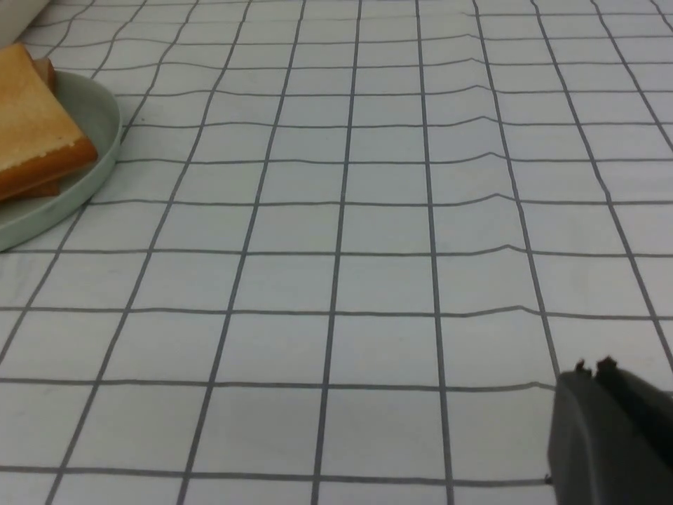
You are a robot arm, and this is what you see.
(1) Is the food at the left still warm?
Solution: I can't tell its temperature from a photo.
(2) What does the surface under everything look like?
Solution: It is a white or pale grey surface covered with a grid of dark lines, like a checked tablecloth.
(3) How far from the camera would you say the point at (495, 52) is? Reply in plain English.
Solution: I'd estimate 46.9 cm.
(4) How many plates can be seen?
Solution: There is one plate in view, partly cut off at the left edge.
